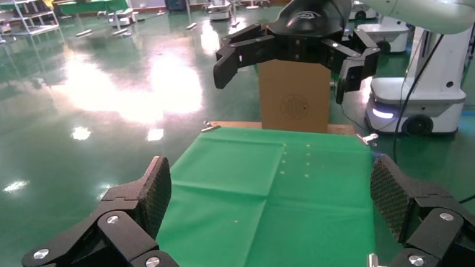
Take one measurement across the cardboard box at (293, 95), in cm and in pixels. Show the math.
Real size ~ 42.0 cm
Edges: (259, 95), (329, 97)
Size in pixels = sqrt((329 - 259)**2 + (97 - 95)**2) = 70 px
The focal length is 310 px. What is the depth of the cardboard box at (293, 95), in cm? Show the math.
Depth = focal length * real size / size in pixels = 310 * 42.0 / 70 = 186.0 cm
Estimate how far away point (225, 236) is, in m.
0.732
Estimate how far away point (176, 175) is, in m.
0.945
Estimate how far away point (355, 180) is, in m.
0.902
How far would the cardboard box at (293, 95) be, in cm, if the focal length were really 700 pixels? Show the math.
Depth = focal length * real size / size in pixels = 700 * 42.0 / 70 = 420.0 cm
